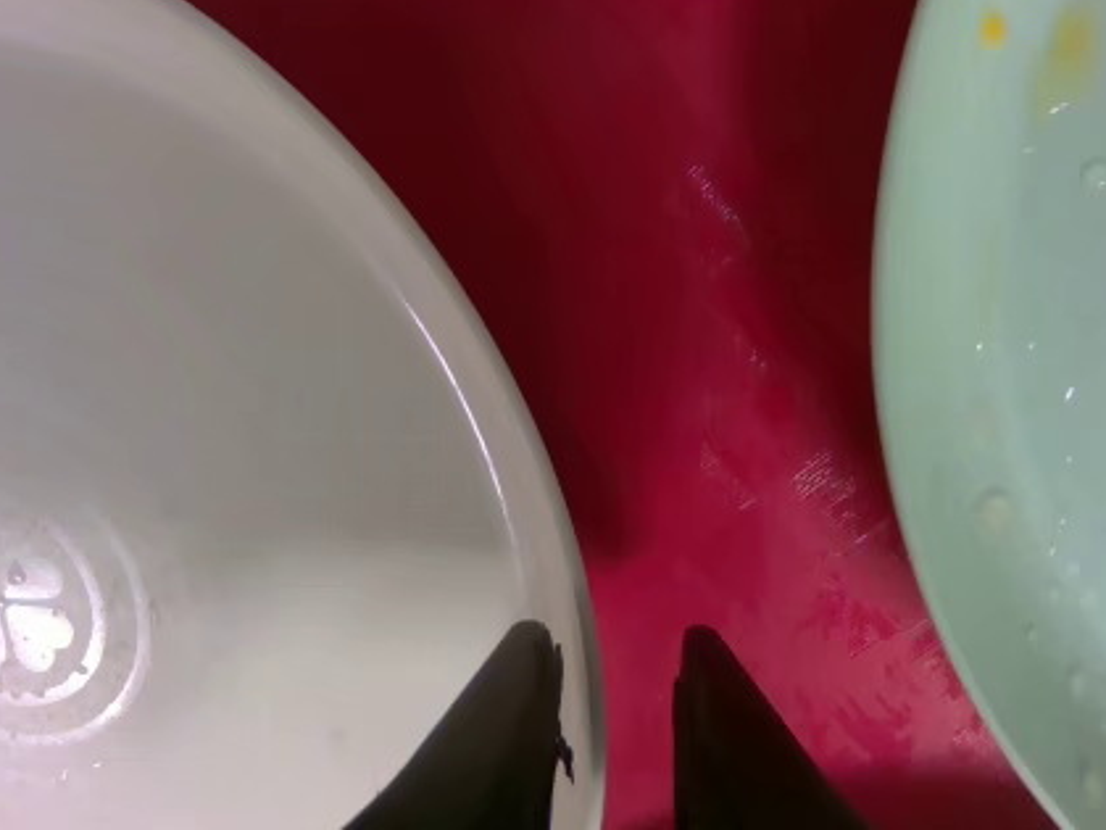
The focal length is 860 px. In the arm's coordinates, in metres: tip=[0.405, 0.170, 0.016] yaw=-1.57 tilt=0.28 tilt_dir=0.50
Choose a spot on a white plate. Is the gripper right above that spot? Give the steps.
White plate: at (175, 538)
Going straight down, the gripper lands at: (629, 581)
Error right in the image ≈ -0.062 m
Error up in the image ≈ 0.004 m
Image right, in the arm's axes = (cos(yaw), sin(yaw)) = (cos(-1.57), sin(-1.57)) = (0.001, -1.000)
Image up, in the arm's axes = (-sin(yaw), cos(yaw)) = (1.000, 0.001)
Move = error right × image right + error up × image up = -0.062 × (0.001, -1.000) + 0.004 × (1.000, 0.001) = (0.004, 0.062) m
New position = tip + move = (0.405, 0.170) + (0.004, 0.062) = (0.409, 0.232) m
Distance to move = √(0.004² + 0.062²) = 0.062 m
Lined up (within 0.02 m)? 0.062 ≥ 0.02, so no
